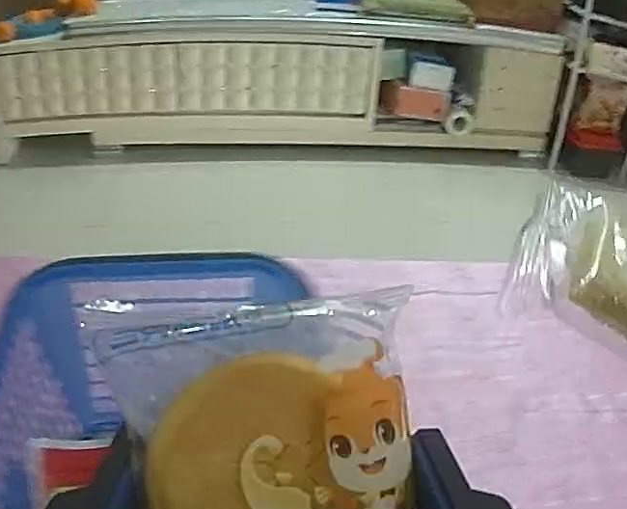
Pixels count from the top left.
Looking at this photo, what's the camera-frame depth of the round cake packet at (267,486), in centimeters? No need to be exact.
10cm
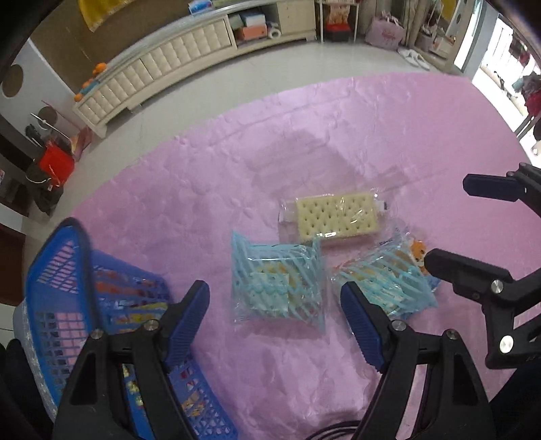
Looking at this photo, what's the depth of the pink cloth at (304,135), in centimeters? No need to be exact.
21cm
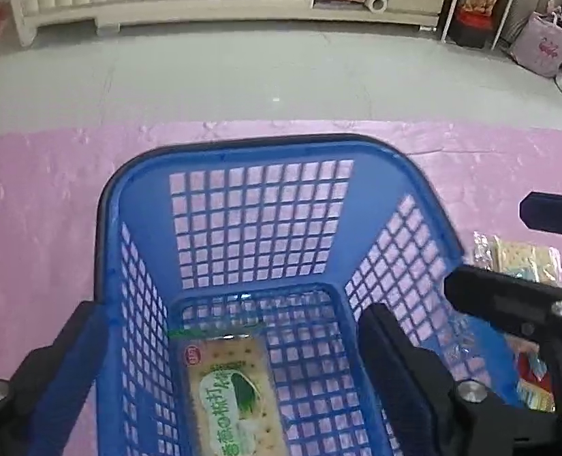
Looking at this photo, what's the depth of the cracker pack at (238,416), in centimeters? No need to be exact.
24cm
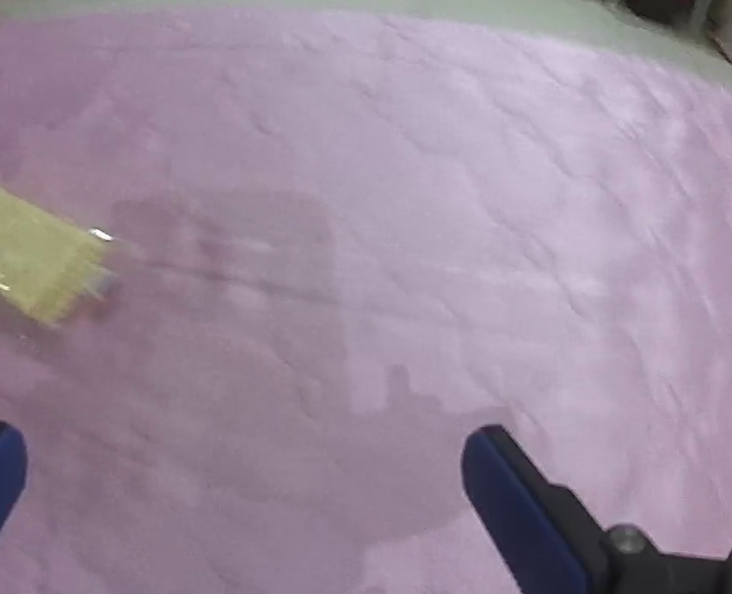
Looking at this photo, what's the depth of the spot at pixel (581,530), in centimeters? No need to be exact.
8cm
